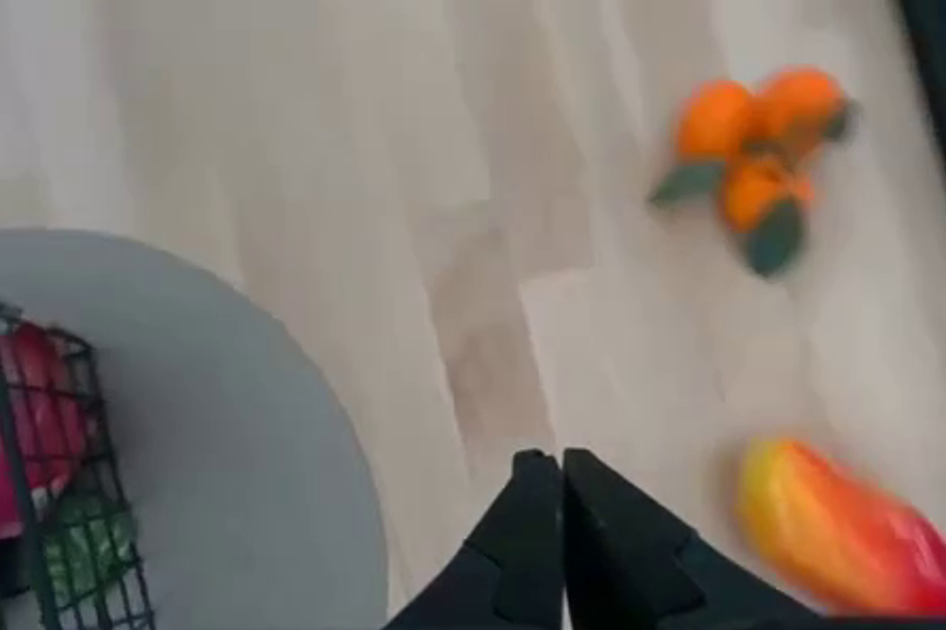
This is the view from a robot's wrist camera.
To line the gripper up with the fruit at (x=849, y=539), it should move 15.8 cm to the right and 12.6 cm down.
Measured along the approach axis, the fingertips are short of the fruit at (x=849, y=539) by 17.1 cm.
